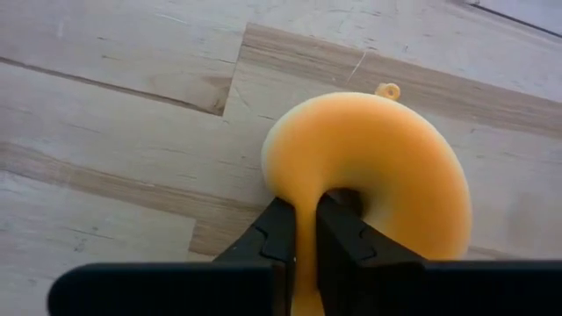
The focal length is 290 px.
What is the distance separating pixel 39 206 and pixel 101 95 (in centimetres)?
5.5

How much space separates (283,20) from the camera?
136mm

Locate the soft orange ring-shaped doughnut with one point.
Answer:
(386,167)

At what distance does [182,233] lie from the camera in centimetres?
12.7

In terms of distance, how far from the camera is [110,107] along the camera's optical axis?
0.419 ft

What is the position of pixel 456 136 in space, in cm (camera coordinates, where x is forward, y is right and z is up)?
(13.9, 8.7, 1.0)

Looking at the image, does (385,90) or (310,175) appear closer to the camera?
(310,175)

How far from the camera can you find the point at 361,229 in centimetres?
7.2

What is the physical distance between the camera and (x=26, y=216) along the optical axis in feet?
0.402

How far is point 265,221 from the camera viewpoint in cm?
7.7

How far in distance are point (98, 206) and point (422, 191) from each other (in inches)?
5.26

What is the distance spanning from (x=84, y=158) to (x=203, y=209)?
0.187 feet

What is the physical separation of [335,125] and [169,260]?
0.093 m

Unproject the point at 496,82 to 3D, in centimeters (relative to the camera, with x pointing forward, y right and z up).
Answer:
(14.2, 10.9, 3.7)

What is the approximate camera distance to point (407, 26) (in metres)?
0.141

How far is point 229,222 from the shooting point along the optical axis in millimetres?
129

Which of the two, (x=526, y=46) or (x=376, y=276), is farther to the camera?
(x=526, y=46)

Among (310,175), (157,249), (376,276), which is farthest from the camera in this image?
(157,249)
